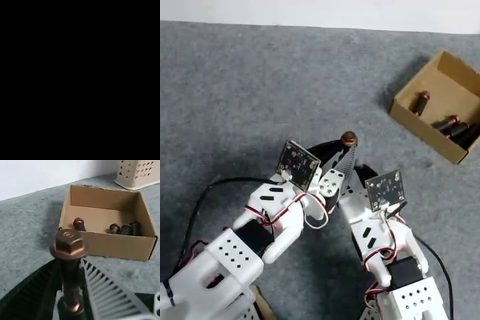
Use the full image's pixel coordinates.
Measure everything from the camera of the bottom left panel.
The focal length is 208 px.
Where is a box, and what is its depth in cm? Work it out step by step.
Position in the image: (105, 245)
Edges: (60, 216), (155, 228)
Size in pixels = √((155 − 60)² + (228 − 216)²) = 96 px
Physical size ≈ 15.3 cm
Depth = focal length × physical size / size in pixels = 208 × 15.3 / 96 = 33.1 cm
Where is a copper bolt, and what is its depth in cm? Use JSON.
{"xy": [68, 253], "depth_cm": 11.5}
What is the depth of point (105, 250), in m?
0.335
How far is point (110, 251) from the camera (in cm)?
33.6
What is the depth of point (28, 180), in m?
0.477
